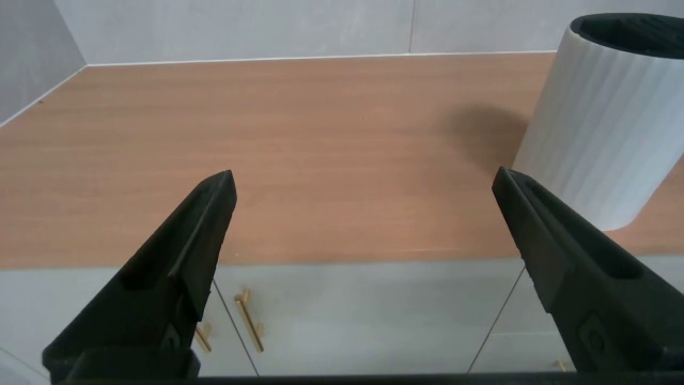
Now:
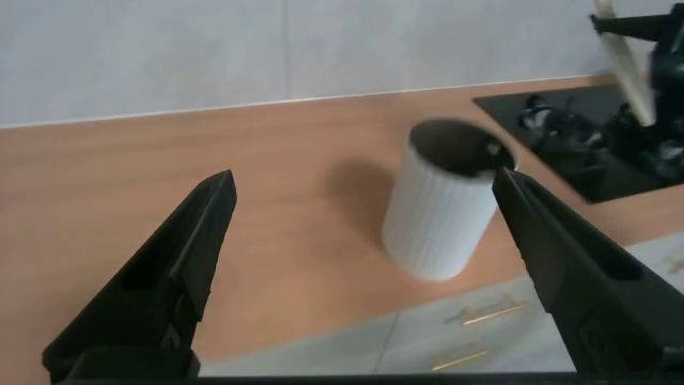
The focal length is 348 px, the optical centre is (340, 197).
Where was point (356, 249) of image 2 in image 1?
[478, 183]
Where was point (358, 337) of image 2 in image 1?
[470, 290]
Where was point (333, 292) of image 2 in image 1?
[447, 219]
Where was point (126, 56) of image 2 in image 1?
out of view
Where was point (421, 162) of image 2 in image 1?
[586, 38]
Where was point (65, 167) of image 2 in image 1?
[199, 95]
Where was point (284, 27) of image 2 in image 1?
out of view
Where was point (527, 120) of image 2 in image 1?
out of view
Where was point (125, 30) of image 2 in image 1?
out of view
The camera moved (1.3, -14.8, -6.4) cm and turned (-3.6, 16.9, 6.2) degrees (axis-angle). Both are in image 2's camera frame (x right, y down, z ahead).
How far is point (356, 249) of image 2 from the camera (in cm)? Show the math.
Match in image 1: (478, 183)
Lens distortion: small
Without the rotation = (478, 183) rotated by (3.6, -16.9, -6.2) degrees = (366, 154)
Shift in y = 154 − 249 = -95 px
Pixels from centre = 154 − 197 = -43 px
Depth = (focal length × move down − pixels from centre × move ahead) ÷ shift = (348 × (-14.8) − (-43) × (-6.4)) ÷ (-95) = (-5150.4 − 275.2) ÷ (-95) = -5425.6 ÷ (-95) = 57.1 cm
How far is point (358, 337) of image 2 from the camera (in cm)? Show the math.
Match in image 1: (470, 290)
Lens distortion: small
Without the rotation = (470, 290) rotated by (3.6, -16.9, -6.2) degrees = (368, 254)
Shift in y = 254 − 337 = -83 px
Pixels from centre = 254 − 197 = 57 px
Depth = (focal length × move down − pixels from centre × move ahead) ÷ shift = (348 × (-14.8) − 57 × (-6.4)) ÷ (-83) = (-5150.4 − (-364.8)) ÷ (-83) = -4785.6 ÷ (-83) = 57.7 cm
